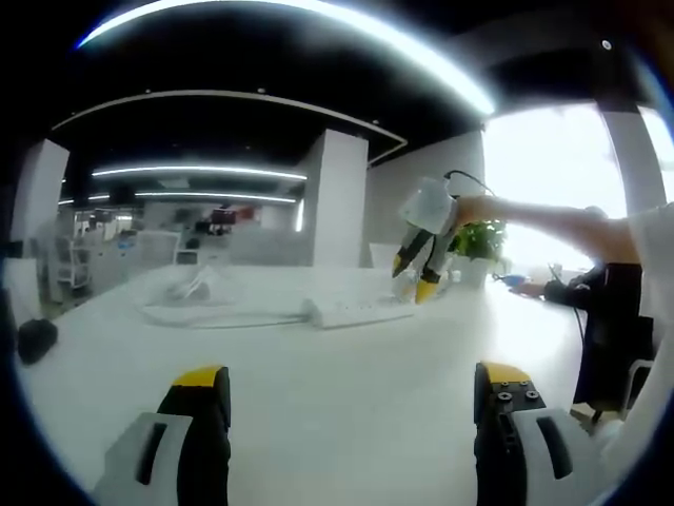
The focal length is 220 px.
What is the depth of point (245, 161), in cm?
363.2
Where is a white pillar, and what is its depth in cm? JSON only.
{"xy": [335, 162], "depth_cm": 292.6}
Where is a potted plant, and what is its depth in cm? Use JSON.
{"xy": [476, 247], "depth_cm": 92.7}
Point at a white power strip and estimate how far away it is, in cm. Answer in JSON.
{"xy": [326, 313], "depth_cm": 31.7}
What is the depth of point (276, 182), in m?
4.058
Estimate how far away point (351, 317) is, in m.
0.326
